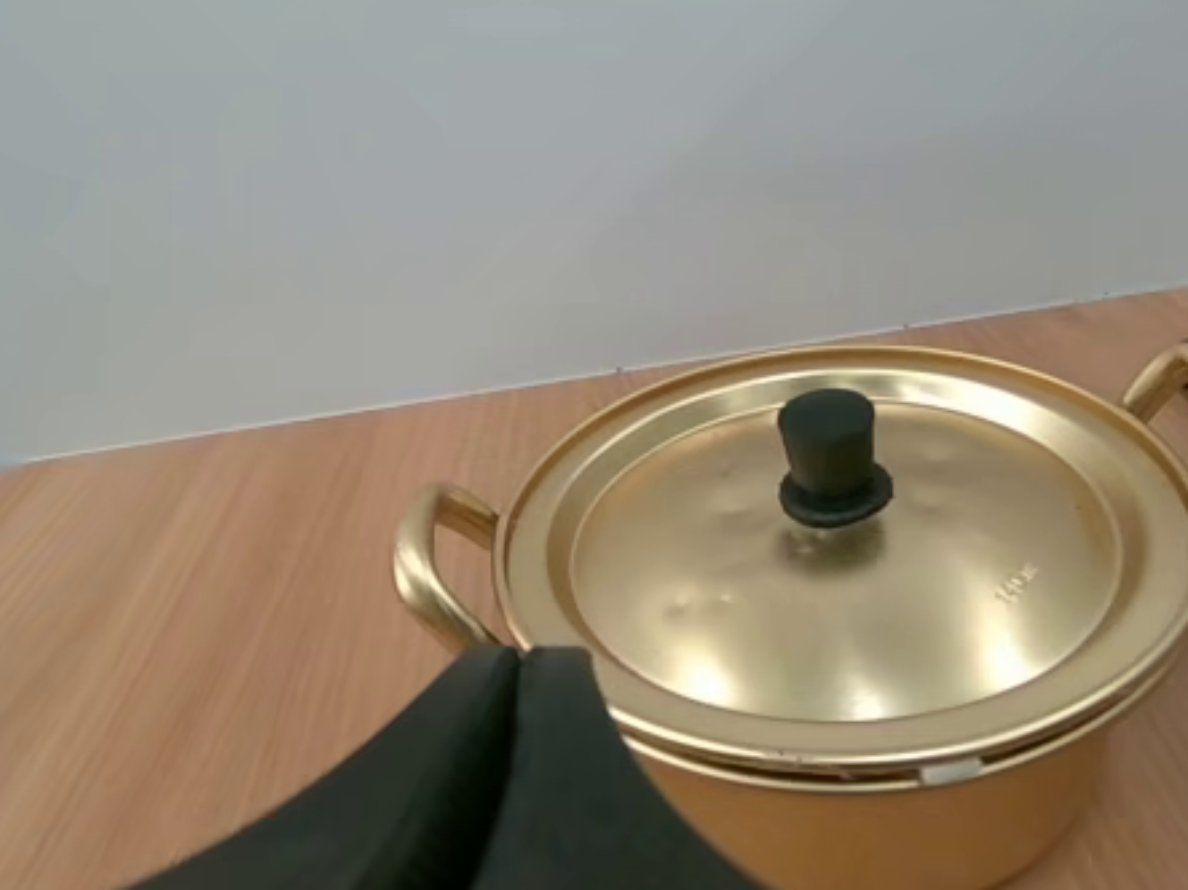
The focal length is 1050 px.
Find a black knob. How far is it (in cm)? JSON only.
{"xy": [832, 462], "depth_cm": 24.3}
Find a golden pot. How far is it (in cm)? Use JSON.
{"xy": [888, 818], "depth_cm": 20.0}
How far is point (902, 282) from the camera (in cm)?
48.6
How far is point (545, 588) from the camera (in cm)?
24.7
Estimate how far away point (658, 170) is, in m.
0.455
